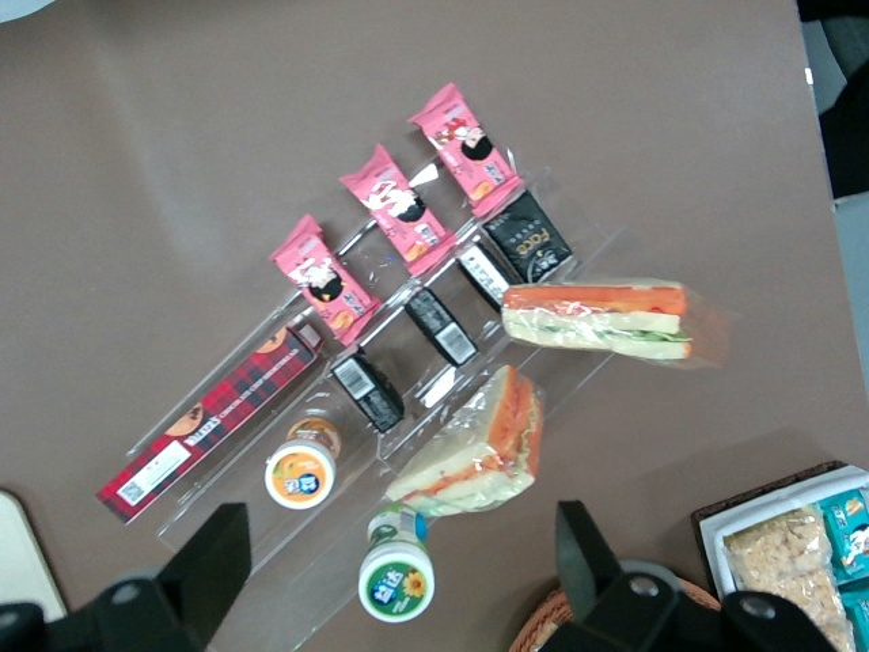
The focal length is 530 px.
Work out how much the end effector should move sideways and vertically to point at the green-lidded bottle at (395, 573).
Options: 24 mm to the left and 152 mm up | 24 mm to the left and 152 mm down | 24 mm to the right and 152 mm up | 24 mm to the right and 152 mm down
24 mm to the left and 152 mm down
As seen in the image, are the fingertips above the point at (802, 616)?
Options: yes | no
yes
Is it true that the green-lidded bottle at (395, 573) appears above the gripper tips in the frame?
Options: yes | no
no
